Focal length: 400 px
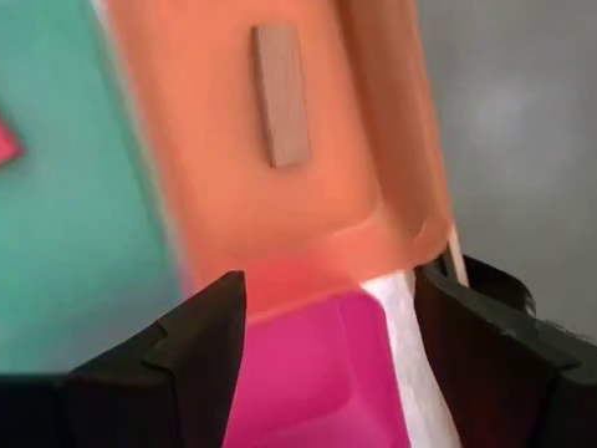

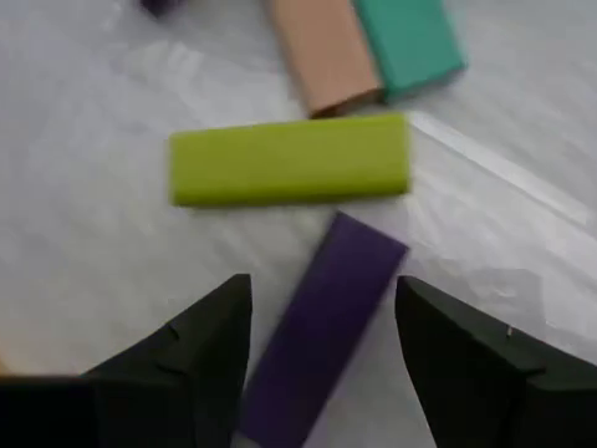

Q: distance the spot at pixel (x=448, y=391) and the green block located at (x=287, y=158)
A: About 7.8 cm
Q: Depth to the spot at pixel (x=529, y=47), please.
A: About 13.2 cm
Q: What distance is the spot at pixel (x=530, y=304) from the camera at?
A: About 13.0 cm
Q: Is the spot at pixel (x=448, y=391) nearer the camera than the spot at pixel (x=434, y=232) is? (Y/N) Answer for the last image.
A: Y
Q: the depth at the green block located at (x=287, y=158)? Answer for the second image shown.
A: About 12.6 cm
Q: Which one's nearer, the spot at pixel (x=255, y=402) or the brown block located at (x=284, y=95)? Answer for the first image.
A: The brown block located at (x=284, y=95)
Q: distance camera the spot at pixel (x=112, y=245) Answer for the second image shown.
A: About 15.2 cm
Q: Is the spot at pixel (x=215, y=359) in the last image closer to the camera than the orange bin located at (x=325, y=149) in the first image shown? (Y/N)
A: Y
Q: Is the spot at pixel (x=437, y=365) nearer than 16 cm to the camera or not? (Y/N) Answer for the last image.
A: Y
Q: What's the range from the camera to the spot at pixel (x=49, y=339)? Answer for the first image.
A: About 23.6 cm
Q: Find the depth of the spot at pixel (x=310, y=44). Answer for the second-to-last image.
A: About 23.7 cm
